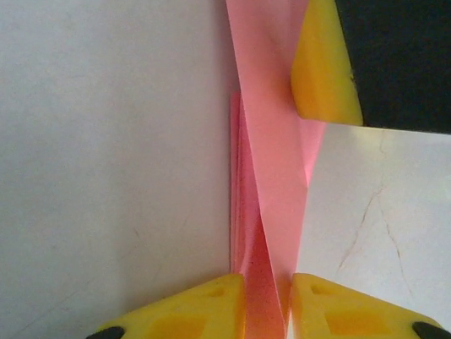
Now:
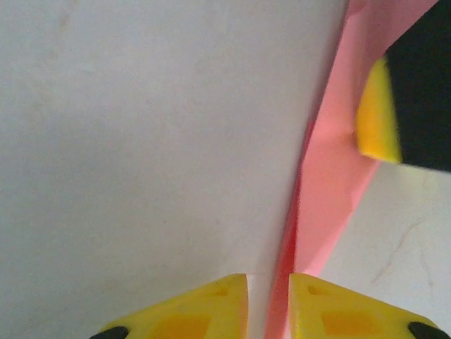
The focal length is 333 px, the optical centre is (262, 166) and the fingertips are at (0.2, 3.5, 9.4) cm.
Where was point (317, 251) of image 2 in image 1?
[288, 242]
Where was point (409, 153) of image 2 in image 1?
[369, 112]
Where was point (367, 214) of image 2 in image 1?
[326, 190]
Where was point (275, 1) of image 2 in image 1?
out of view
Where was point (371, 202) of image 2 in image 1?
[327, 175]
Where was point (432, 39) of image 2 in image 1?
out of view
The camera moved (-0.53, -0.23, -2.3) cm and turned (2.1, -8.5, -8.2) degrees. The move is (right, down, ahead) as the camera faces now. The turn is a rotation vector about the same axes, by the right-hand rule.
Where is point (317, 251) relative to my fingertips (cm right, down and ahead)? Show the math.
Match in image 1: (288, 242)
Lens distortion: small
Without the rotation = (288, 242) rotated by (-2.1, 8.5, 8.2) degrees = (327, 263)
Disparity in y = 263 − 251 = 12 px
Pixels from centre = 263 − 166 = 97 px
Depth = (focal length × move down − pixels from centre × move ahead) ÷ disparity = (333 × (-0.23) − 97 × (-2.3)) ÷ 12 = (-76.59 − (-223.1)) ÷ 12 = 146.51 ÷ 12 = 12.2 cm
Right of the camera = (x − centre x) × depth ÷ focal length = (317 − 262) × 12.2 ÷ 333 = 2.0 cm
Down from the camera = (y − centre y) × depth ÷ focal length = (251 − 166) × 12.2 ÷ 333 = 3.1 cm
From the fingertips = (right, down, depth) − fingertips = (2.0, 3.1, 12.2) − (0.2, 3.5, 9.4) = (1.8, -0.4, 2.8) cm
Between the fingers? no
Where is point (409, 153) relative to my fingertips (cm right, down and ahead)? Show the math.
Match in image 1: (369, 112)
Lens distortion: small
Without the rotation = (369, 112) rotated by (-2.1, 8.5, 8.2) degrees = (432, 142)
Disparity in x = 432 − 409 = 23 px
Pixels from centre = 432 − 262 = 170 px
Depth = (focal length × move right − pixels from centre × move ahead) ÷ disparity = (333 × (-0.53) − 170 × (-2.3)) ÷ 23 = (-176.49 − (-391)) ÷ 23 = 214.51 ÷ 23 = 9.3 cm
Right of the camera = (x − centre x) × depth ÷ focal length = (409 − 262) × 9.3 ÷ 333 = 4.1 cm
Down from the camera = (y − centre y) × depth ÷ focal length = (153 − 166) × 9.3 ÷ 333 = -0.4 cm
From the fingertips = (right, down, depth) − fingertips = (4.1, -0.4, 9.3) − (0.2, 3.5, 9.4) = (3.9, -3.9, -0.1) cm
Between the fingers? no
